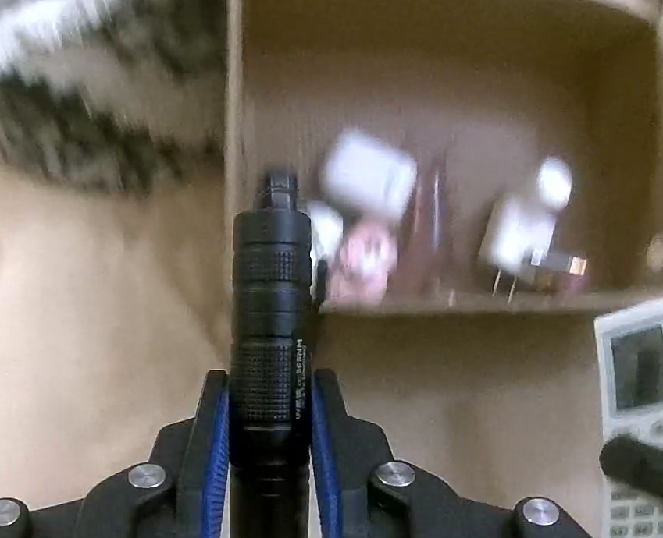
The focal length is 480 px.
the fuzzy black-and-white striped cloth seen at (87, 39) or the open cardboard box seen at (431, 39) farther away: The open cardboard box
closer: the spot at pixel (376, 487) or the black flashlight seen at (271, 351): The spot at pixel (376, 487)
the spot at pixel (165, 514) depth (from camera): 6.8 centimetres
far object the spot at pixel (268, 0) vs the spot at pixel (98, 450): The spot at pixel (268, 0)
depth at the spot at pixel (245, 488): 10.2 centimetres
